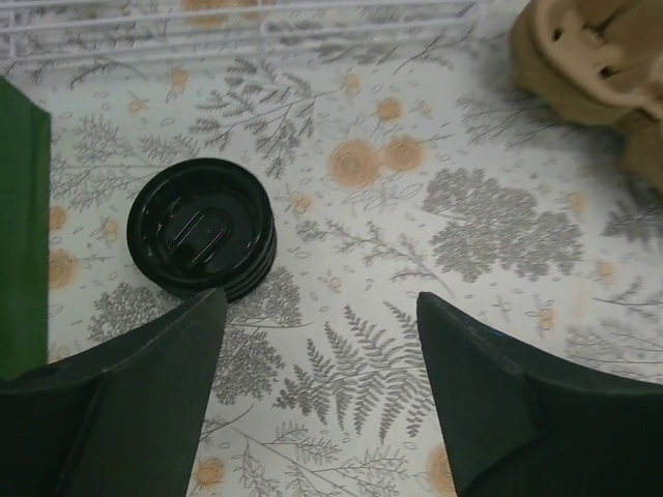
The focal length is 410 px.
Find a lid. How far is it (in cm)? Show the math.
Location: (201, 232)
Endpoints: (129, 221), (274, 234)
Size in pixels = √((274 - 129)² + (234 - 221)²) = 146 px
True size ≈ 9.0 cm
Depth = focal length · true size / size in pixels = 410 · 9.0 / 146 = 25.3 cm
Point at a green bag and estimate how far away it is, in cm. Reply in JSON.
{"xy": [24, 121], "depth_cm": 28.5}
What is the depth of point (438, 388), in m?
0.121
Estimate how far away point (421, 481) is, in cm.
28.8
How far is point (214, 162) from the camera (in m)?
0.264
